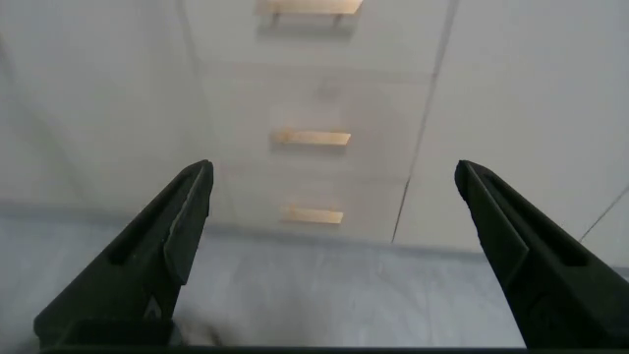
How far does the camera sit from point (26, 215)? 96.5 cm
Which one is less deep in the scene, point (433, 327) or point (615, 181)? point (615, 181)
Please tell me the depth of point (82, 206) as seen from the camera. 98.3 cm
